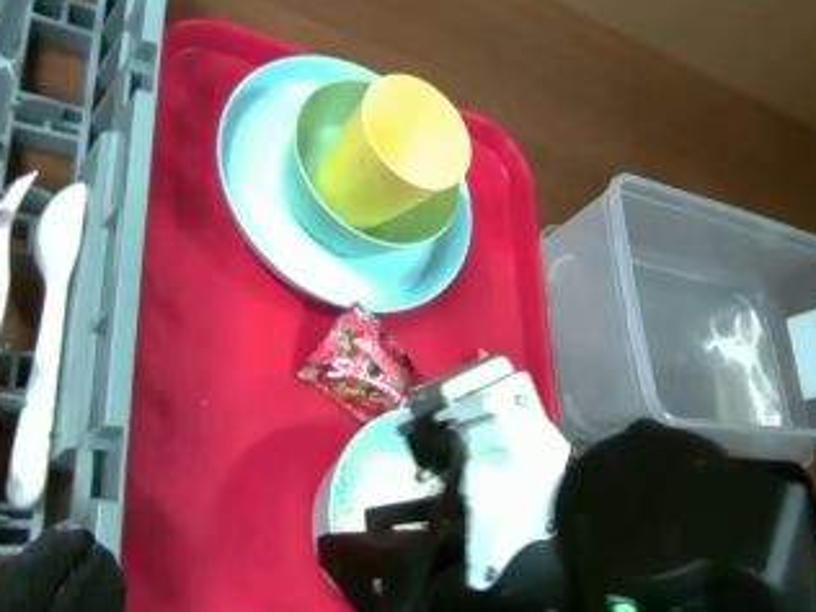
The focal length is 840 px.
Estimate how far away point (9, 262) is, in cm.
41.0
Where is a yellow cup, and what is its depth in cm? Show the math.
Pixel: (398, 158)
Opposite edges: (352, 227), (440, 96)
Span in the image = √((440 - 352)² + (227 - 96)²) = 158 px
Physical span ≈ 9.7 cm
Distance = focal length · physical span / span in the image = 840 · 9.7 / 158 = 51.6 cm
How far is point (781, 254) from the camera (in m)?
0.76
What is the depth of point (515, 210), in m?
0.65
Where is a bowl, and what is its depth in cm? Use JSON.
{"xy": [422, 223], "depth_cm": 53.3}
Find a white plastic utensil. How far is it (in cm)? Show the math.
Pixel: (60, 228)
Opposite edges: (19, 507), (64, 190)
Span in the image = √((64 - 19)² + (507 - 190)²) = 320 px
Physical span ≈ 14.9 cm
Distance = focal length · physical span / span in the image = 840 · 14.9 / 320 = 39.1 cm
